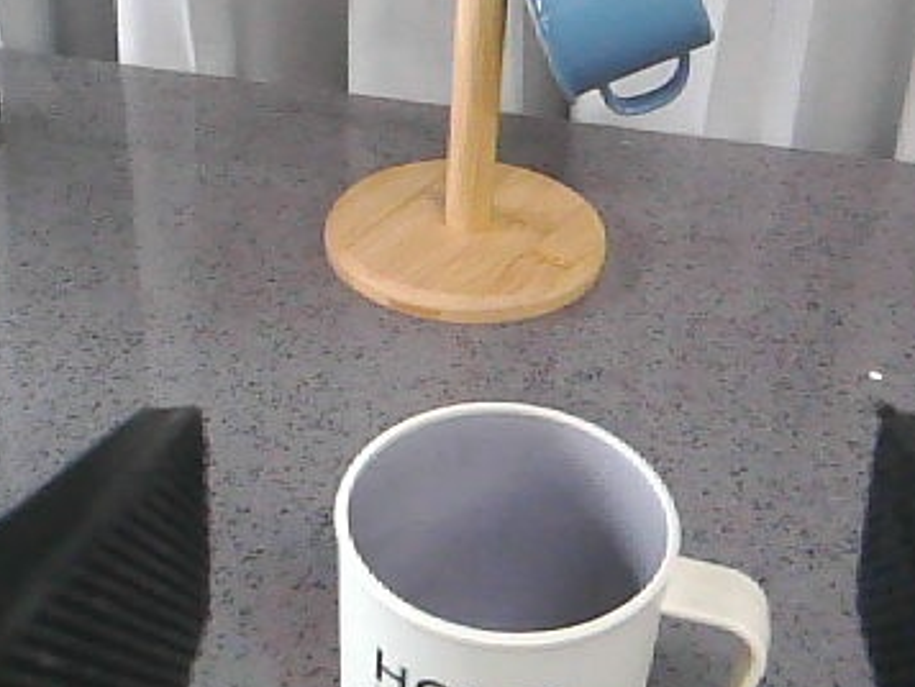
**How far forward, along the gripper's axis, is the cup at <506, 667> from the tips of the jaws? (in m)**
0.123

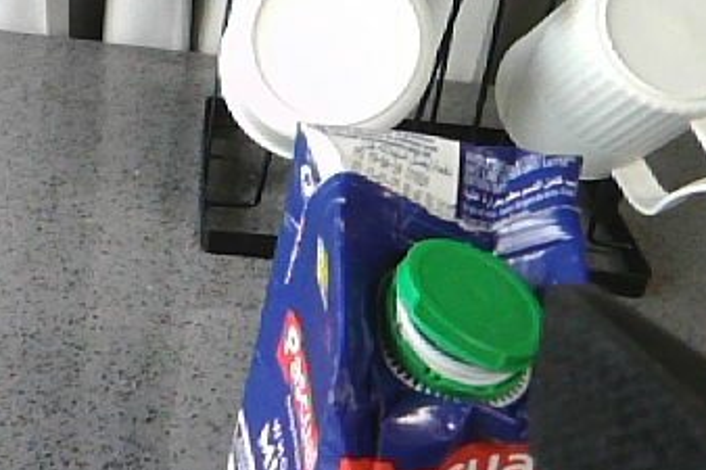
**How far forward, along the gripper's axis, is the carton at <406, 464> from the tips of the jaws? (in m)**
0.057

